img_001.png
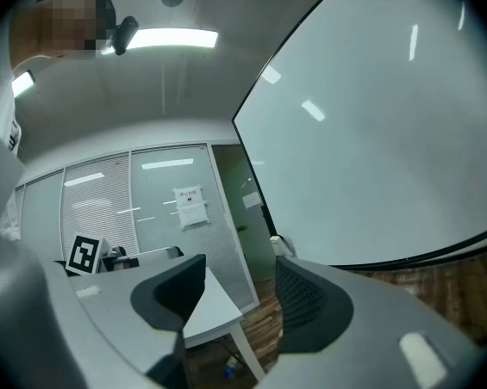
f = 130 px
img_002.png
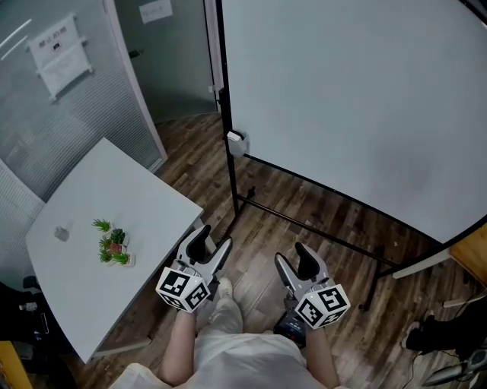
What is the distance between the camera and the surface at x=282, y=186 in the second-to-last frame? 0.54 meters
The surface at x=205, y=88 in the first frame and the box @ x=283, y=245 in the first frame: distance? 2.66 meters
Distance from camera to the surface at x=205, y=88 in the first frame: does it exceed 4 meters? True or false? false
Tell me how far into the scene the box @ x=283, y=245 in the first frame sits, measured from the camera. 0.51 meters
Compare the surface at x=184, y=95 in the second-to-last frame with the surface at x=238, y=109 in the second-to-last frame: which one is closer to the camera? the surface at x=238, y=109 in the second-to-last frame
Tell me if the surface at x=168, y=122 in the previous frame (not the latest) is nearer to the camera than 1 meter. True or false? false
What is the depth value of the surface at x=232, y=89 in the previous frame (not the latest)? 2.08 meters
